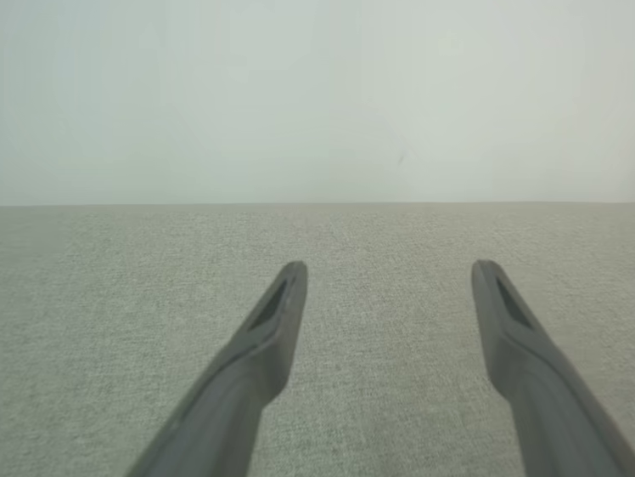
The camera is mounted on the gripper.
1. Depth reading at pixel x=152, y=97? In centimetres, please. Format: JSON
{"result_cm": 47.5}
2. I'd like the distance from the camera to pixel x=327, y=387. In centimetres, please. Format: JSON
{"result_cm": 18.0}
3. What's the difference between how far the white wall at x=384, y=67 is and how far pixel x=417, y=438 is from the camera? In centimetres, please. Format: JSON
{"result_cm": 33.2}
4. Pixel x=381, y=375 or pixel x=25, y=321: which one is nearer the camera? Format: JSON
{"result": "pixel x=381, y=375"}
5. From the camera, how far is pixel x=594, y=61? In centimetres, please. Format: JSON
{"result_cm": 51.2}
